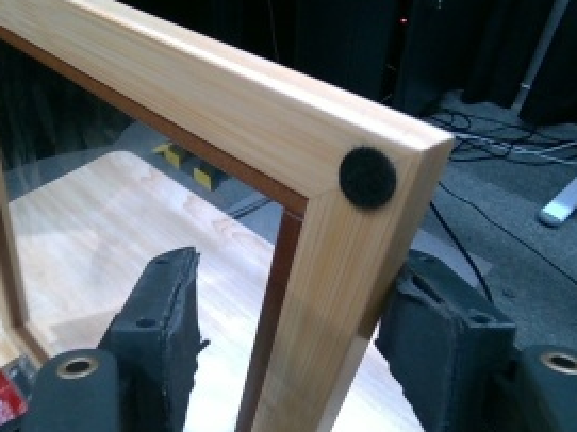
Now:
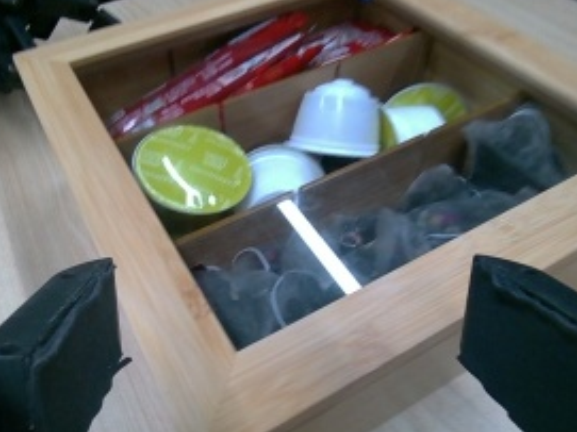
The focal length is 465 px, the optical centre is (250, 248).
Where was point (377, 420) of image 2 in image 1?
out of view
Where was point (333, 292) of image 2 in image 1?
out of view
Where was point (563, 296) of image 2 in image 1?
on the gripper
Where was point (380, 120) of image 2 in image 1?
out of view
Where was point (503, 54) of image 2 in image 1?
out of view
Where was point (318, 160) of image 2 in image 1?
out of view
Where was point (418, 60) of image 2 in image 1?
out of view
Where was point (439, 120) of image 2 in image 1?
out of view
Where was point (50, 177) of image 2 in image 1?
out of view
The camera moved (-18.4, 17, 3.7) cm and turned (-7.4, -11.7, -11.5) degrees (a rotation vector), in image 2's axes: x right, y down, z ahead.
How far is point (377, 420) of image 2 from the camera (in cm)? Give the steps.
Match in image 1: out of view, so can't triangulate
Estimated depth ≈ 19.0 cm
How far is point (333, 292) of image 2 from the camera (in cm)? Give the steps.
Match in image 1: out of view, so can't triangulate
Estimated depth ≈ 17.3 cm
